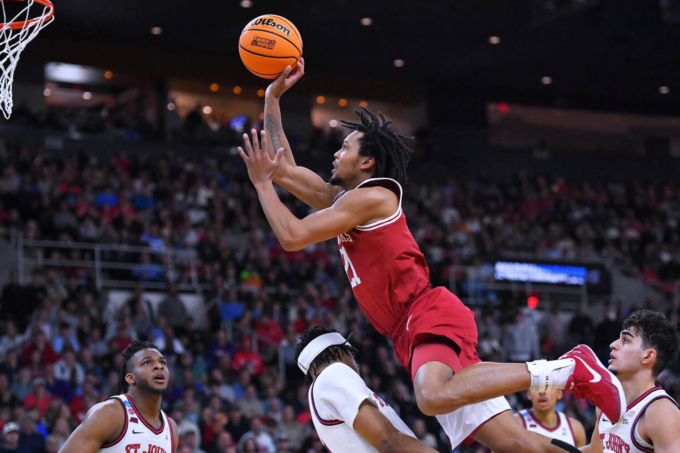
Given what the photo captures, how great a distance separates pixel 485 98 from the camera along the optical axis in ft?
90.1

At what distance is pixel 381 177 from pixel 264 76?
107cm

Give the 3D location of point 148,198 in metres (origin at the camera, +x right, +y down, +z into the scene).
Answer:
(-3.79, -0.56, 17.63)

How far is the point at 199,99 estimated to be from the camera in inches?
973

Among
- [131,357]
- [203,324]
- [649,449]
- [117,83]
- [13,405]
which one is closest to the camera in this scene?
[649,449]

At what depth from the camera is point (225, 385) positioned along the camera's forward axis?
12.8 metres

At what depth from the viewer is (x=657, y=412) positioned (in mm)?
4758

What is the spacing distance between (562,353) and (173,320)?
23.6 ft

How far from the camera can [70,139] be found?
2014 centimetres

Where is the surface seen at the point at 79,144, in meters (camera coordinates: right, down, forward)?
(-5.87, -1.85, 20.17)

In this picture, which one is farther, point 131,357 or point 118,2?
point 118,2

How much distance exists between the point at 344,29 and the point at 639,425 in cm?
1785

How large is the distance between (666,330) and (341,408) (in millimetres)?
1901

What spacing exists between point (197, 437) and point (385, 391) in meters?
3.84

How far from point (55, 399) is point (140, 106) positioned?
563 inches

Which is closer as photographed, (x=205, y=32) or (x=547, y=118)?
(x=205, y=32)

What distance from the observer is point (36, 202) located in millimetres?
16079

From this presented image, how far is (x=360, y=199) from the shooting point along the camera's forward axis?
16.1ft

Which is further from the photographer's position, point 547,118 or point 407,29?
point 547,118

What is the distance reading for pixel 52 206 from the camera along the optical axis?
635 inches

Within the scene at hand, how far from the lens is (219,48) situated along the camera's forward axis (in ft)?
76.0

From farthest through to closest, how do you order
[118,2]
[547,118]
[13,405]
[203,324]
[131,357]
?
[547,118]
[118,2]
[203,324]
[13,405]
[131,357]

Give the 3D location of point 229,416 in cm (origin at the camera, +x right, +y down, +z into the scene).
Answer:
(-147, 253, 1186)
